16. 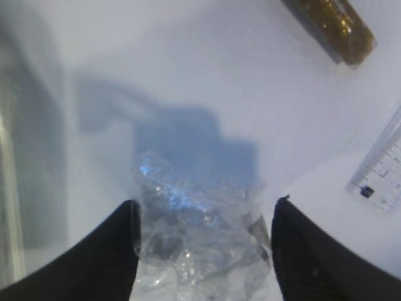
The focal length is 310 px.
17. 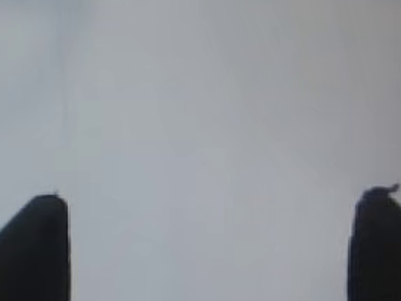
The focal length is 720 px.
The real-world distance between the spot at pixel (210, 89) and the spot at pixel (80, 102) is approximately 52 millimeters.
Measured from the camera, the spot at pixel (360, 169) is 307 millimeters away.
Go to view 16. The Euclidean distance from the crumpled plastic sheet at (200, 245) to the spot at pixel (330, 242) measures 50 millimeters.
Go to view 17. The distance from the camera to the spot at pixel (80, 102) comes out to 286 millimeters.
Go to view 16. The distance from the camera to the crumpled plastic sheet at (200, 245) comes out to 120 millimeters.
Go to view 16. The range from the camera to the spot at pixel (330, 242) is 88 millimeters.
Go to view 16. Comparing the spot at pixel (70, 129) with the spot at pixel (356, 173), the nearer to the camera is the spot at pixel (70, 129).
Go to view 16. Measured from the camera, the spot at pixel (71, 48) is 114 millimeters away.
